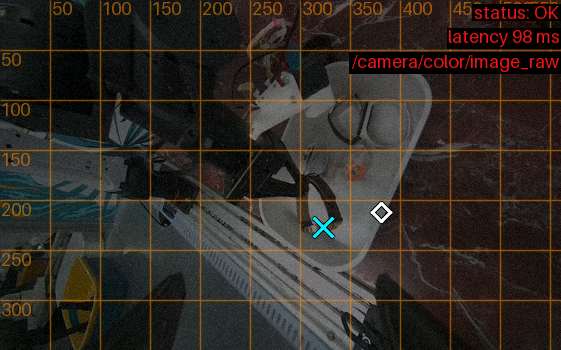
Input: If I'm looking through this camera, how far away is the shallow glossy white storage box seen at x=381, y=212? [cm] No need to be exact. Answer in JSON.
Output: {"result_cm": 21}
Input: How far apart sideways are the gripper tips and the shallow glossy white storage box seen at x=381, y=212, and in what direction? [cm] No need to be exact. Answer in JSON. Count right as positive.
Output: {"right_cm": 11}
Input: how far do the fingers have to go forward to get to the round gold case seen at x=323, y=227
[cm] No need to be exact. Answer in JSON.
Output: {"result_cm": 12}
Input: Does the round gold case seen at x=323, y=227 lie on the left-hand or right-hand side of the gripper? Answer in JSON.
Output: {"result": "right"}
